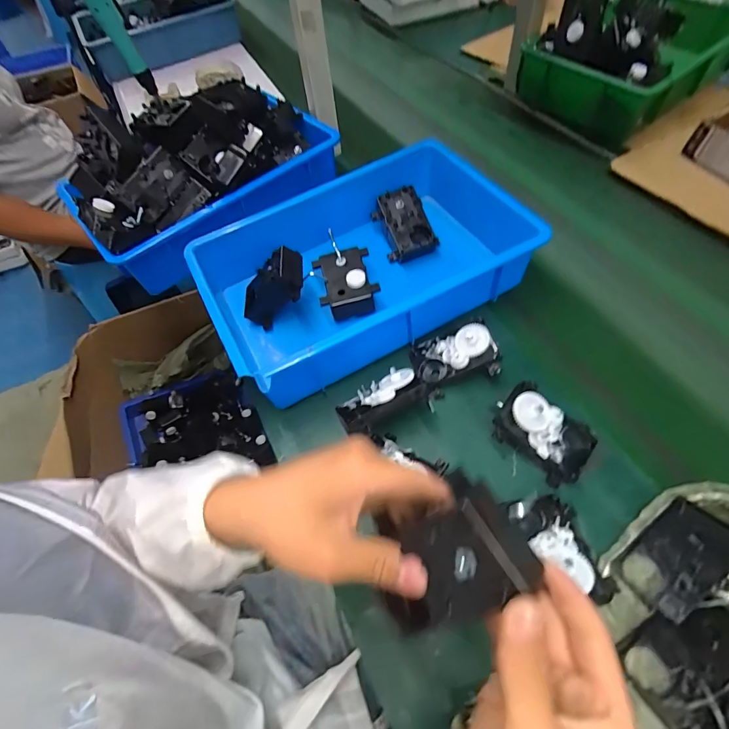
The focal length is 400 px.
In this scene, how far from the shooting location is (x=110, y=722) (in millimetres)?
219

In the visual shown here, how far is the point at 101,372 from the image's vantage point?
1.045 metres

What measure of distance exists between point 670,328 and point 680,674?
17.81 inches

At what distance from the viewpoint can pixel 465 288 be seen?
0.475m

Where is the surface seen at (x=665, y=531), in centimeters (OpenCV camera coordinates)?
(28.0, 15.5, 37.0)

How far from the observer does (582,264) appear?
60.4 cm

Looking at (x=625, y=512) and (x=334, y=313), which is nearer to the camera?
(x=625, y=512)

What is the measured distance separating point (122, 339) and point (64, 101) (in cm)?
141.6

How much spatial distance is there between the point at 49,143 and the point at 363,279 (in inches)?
34.11

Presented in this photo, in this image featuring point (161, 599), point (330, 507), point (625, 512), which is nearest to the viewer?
point (330, 507)

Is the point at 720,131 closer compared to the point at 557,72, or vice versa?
the point at 720,131

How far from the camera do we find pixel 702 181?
62.3cm

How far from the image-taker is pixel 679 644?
1.072 feet

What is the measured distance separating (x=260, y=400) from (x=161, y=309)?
0.370 meters

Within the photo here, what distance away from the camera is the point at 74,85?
6.083 feet

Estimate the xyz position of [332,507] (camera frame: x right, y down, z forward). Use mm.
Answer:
(-19, 87, 242)

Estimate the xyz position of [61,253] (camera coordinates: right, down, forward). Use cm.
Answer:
(-75.9, -27.8, 99.5)

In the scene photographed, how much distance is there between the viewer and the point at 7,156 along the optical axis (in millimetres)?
793

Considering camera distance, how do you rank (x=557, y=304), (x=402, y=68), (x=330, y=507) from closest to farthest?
(x=330, y=507) < (x=557, y=304) < (x=402, y=68)

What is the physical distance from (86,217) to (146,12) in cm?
86.2

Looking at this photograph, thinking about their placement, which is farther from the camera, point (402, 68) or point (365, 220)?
point (402, 68)

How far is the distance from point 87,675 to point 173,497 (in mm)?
106

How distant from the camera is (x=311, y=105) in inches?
30.25
